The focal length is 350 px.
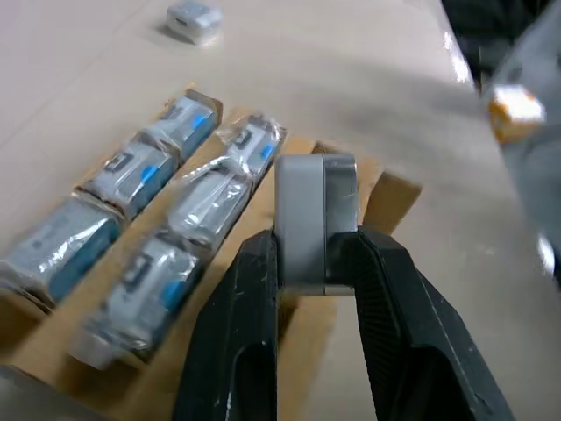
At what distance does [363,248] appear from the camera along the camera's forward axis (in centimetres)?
8.4

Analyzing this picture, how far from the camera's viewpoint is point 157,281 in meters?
0.133

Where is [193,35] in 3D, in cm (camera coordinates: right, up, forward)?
(-8.5, 17.4, 33.6)

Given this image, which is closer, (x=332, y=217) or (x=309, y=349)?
(x=332, y=217)

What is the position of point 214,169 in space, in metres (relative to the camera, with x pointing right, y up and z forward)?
(-0.033, 0.022, 0.174)

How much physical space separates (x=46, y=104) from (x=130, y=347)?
0.683 feet

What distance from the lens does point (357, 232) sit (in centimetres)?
9.5

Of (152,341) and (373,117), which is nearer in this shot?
(152,341)

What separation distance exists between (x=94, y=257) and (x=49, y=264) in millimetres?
18

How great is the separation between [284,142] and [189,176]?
67mm

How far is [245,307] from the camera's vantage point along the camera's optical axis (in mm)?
65

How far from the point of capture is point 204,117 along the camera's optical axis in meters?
0.207

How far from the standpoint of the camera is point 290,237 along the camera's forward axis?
0.312 feet

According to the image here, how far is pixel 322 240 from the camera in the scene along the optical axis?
0.312 feet

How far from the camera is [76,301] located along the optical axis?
0.128 metres

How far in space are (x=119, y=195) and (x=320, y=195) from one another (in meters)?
0.102

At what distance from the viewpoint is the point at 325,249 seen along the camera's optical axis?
0.095m

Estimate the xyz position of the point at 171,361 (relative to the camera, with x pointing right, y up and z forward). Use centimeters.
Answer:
(-3.8, -5.2, 12.1)

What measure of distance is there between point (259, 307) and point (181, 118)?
15.8 centimetres

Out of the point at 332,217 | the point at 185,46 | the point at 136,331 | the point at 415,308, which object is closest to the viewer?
the point at 415,308

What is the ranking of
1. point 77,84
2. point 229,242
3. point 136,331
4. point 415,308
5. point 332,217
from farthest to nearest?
point 77,84, point 229,242, point 136,331, point 332,217, point 415,308

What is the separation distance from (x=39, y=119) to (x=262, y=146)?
0.533ft
